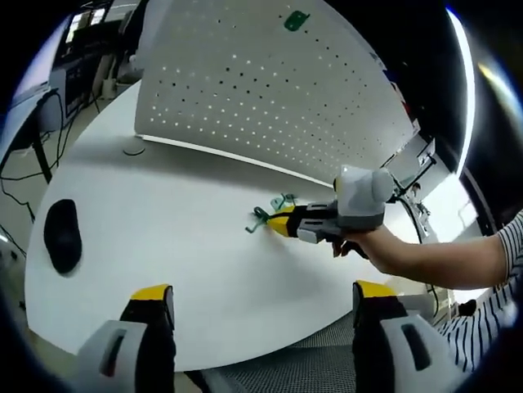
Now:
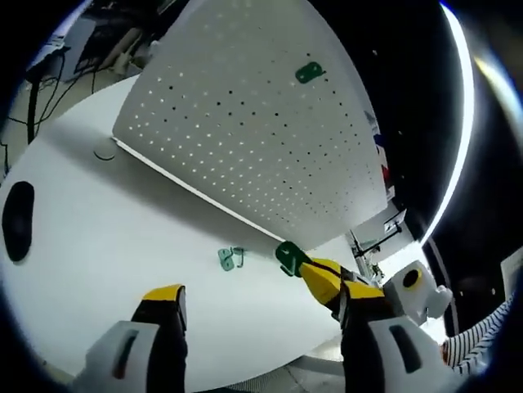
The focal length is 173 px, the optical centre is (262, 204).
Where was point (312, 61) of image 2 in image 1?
[294, 11]
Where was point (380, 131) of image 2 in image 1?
[386, 67]
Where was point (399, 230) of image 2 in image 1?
[433, 162]
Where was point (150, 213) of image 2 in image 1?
[195, 183]
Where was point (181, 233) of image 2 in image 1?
[230, 194]
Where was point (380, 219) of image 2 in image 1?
[412, 154]
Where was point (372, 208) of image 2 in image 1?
[400, 134]
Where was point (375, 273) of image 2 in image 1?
[421, 212]
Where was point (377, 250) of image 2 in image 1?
[417, 187]
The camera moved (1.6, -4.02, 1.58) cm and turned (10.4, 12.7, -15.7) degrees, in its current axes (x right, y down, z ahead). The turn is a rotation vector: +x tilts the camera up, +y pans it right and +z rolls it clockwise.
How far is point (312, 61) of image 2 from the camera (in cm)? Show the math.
Match in image 1: (294, 11)
Lens distortion: too large to triangulate
Depth by eye ≈ 18.5 cm
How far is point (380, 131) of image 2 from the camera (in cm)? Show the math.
Match in image 1: (386, 67)
Lens distortion: too large to triangulate
Depth by eye ≈ 291.9 cm
